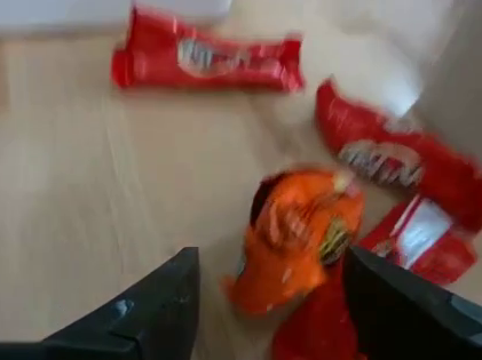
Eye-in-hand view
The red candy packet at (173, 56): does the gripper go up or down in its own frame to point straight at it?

The gripper should go up.

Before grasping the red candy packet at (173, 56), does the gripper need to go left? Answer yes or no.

yes

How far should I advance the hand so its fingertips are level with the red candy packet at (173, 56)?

Around 7.9 cm forward.

